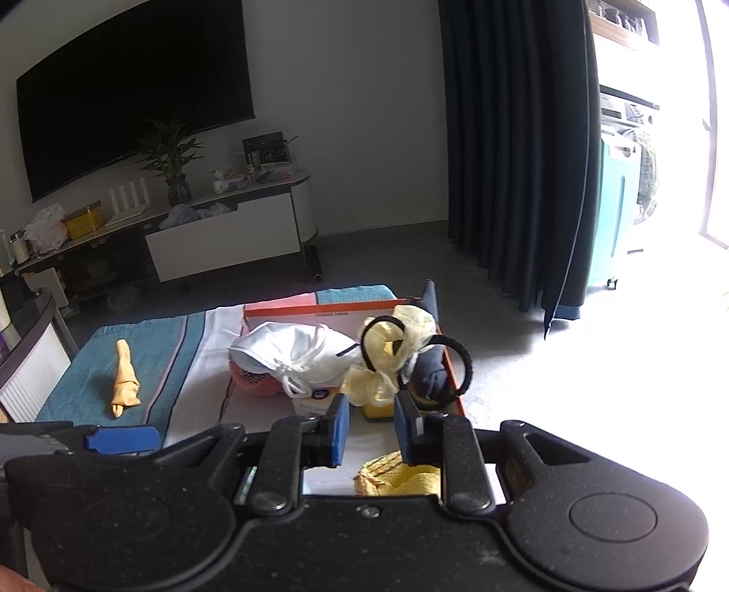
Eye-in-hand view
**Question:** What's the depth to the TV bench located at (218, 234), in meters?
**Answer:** About 1.186 meters

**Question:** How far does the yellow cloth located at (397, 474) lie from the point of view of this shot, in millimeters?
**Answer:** About 218 millimeters

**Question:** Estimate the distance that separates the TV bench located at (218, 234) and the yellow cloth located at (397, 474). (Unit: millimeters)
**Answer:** About 1172 millimeters

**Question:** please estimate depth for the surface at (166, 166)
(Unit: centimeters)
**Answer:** About 121.4 centimeters

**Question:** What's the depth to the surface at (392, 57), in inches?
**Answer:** About 52.0 inches

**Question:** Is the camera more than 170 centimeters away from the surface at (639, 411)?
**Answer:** No

